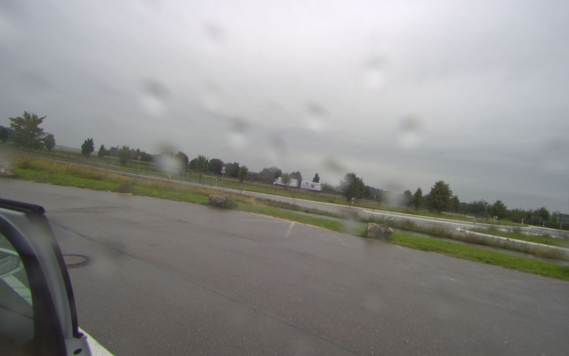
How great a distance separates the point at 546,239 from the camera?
24390mm

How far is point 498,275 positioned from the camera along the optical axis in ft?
21.7

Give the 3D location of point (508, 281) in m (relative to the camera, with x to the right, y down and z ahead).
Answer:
(4.74, 1.95, 6.22)

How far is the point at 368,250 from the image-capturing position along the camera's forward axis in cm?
768

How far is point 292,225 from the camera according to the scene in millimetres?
10112

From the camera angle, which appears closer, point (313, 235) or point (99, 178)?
point (313, 235)

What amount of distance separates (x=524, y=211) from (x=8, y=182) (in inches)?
3991

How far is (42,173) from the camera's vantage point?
1479cm

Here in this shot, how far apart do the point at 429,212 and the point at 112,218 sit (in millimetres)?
43155

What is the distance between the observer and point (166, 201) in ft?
40.8

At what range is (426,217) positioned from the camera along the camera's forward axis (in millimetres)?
34545

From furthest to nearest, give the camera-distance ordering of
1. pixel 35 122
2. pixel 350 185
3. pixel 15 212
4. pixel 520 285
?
pixel 35 122, pixel 350 185, pixel 15 212, pixel 520 285

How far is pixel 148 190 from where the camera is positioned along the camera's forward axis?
1475 centimetres

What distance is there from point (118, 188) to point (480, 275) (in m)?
13.8

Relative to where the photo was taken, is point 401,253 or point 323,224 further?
point 323,224

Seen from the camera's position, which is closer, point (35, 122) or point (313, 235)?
point (313, 235)

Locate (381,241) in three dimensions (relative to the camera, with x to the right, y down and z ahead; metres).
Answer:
(3.05, 1.70, 9.27)

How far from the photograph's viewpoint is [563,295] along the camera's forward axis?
18.5 ft

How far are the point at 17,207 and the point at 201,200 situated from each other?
6.85m

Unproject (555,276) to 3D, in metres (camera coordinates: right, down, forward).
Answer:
(6.69, 2.17, 7.26)

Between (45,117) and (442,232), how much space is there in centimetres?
6662

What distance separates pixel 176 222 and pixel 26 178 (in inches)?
384

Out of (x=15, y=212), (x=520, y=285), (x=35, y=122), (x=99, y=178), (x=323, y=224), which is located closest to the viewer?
(x=520, y=285)
